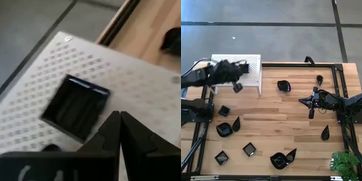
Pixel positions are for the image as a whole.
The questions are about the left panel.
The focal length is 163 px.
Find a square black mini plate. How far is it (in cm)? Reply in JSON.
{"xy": [77, 105], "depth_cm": 18.9}
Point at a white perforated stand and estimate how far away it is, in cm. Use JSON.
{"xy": [156, 100], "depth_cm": 18.0}
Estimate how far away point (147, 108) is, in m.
0.179
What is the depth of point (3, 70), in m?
1.711
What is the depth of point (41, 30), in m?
1.848
